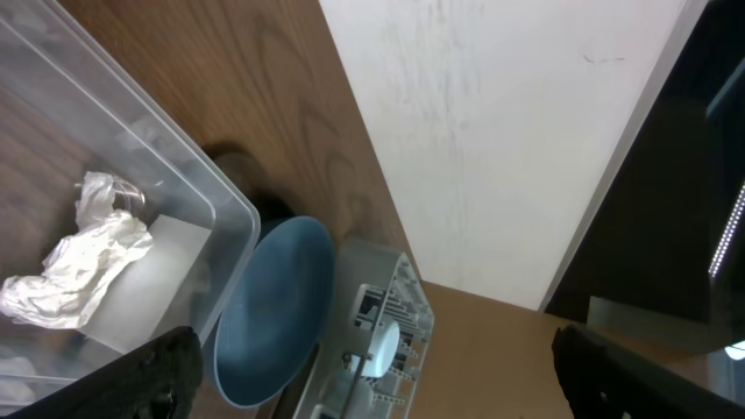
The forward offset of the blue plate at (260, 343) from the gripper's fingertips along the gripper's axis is 25.6 centimetres.
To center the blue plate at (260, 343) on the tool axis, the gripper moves 13.5 centimetres left and 26.2 centimetres down.
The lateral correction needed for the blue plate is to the left.
